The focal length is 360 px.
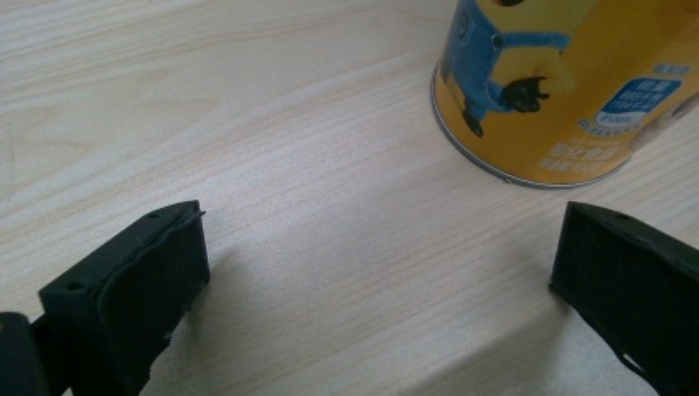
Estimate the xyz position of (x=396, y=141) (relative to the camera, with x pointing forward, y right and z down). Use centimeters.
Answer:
(12.3, 1.7, -1.9)

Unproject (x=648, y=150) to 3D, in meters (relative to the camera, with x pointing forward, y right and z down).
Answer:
(0.121, 0.103, -0.016)

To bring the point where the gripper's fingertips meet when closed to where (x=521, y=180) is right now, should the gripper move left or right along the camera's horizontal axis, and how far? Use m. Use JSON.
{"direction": "right", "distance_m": 0.045}

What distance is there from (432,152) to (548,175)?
0.036 metres

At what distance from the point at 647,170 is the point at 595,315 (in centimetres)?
7.1

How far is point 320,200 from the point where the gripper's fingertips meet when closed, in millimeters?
20

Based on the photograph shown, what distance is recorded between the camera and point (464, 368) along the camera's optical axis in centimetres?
9.2

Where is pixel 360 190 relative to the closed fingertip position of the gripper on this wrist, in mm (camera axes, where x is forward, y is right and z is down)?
(2, -7, -9)

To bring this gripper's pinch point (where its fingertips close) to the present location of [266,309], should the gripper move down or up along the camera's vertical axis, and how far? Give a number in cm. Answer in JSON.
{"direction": "down", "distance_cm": 2.4}

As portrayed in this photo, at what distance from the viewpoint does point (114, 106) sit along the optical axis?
129mm

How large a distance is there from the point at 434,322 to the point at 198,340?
2.50 inches

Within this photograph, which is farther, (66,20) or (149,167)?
(66,20)

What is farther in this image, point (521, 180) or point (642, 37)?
point (521, 180)

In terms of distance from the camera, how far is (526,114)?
94 mm

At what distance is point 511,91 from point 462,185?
0.111 feet

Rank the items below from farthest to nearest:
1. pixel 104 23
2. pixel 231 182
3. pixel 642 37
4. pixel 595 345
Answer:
pixel 104 23 > pixel 231 182 > pixel 595 345 > pixel 642 37

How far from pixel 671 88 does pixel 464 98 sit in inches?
1.88

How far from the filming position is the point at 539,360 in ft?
0.304

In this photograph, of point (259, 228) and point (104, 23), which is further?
point (104, 23)

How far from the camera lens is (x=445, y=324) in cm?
9.6

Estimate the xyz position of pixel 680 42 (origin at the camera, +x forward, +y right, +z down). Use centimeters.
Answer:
(6.5, 6.1, -2.8)

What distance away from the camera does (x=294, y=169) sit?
0.118 m

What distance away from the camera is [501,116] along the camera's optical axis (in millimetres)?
100

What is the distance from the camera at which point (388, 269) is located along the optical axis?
0.103 metres

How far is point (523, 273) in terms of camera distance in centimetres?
10.3

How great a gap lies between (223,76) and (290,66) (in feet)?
0.085

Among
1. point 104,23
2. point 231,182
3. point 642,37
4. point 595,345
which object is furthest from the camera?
point 104,23
